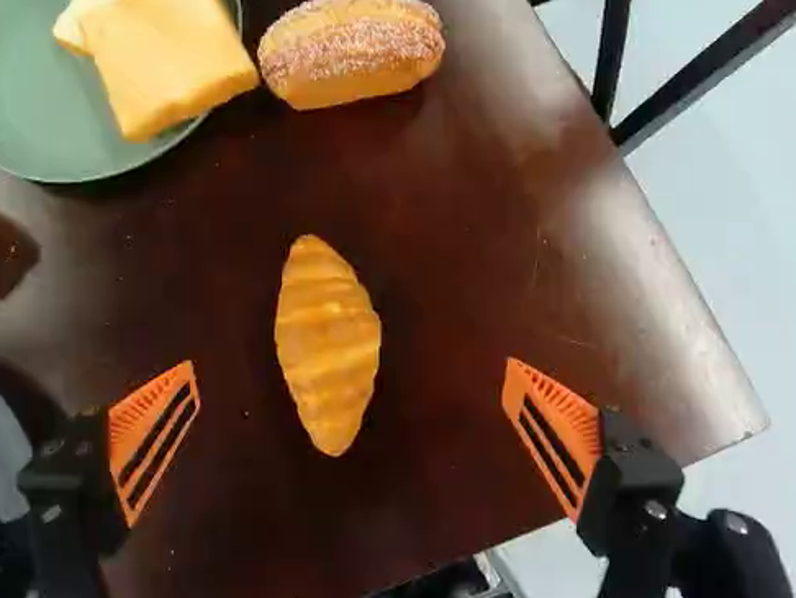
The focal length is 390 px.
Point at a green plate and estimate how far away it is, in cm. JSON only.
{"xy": [23, 79], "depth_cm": 32.4}
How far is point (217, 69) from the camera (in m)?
0.284
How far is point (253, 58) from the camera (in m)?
0.327
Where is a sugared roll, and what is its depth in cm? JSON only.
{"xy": [352, 46], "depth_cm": 26.2}
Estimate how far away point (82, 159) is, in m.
0.310
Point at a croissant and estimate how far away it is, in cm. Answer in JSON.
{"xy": [328, 344], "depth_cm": 23.3}
